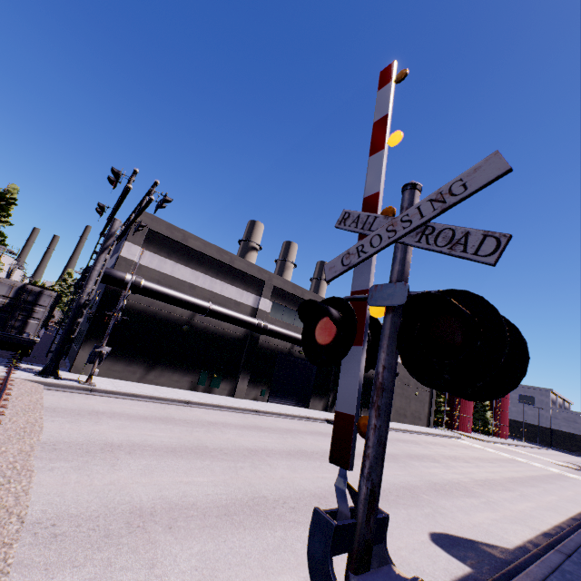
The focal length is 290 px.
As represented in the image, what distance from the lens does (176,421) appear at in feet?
42.3

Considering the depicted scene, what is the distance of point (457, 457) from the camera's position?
22.8 meters

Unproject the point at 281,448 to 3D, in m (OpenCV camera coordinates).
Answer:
(-0.38, 6.94, 12.80)

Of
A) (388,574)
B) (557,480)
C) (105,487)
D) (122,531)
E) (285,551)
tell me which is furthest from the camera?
(557,480)

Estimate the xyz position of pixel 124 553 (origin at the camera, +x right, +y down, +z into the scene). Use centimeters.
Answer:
(-257, 407, 450)

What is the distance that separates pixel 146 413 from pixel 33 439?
5699 millimetres

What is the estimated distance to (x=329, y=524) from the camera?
2.17 meters

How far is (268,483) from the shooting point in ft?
28.1

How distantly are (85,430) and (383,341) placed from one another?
34.6ft

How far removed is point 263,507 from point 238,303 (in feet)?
58.8

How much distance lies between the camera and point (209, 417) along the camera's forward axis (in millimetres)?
15391

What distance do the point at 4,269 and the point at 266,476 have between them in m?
76.4

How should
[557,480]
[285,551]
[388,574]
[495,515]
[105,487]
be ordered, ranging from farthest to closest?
1. [557,480]
2. [495,515]
3. [105,487]
4. [285,551]
5. [388,574]

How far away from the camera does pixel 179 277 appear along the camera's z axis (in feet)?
69.4

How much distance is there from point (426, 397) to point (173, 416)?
39.4 meters

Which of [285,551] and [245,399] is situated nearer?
[285,551]

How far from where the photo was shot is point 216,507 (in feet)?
21.3

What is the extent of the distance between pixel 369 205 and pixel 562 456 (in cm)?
8261

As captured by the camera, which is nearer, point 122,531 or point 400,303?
point 400,303

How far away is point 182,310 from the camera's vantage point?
21125mm

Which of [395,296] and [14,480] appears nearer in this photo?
[395,296]

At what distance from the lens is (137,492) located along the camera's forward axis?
6.33 metres

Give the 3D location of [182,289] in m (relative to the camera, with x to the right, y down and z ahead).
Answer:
(-7.92, -0.10, 21.22)
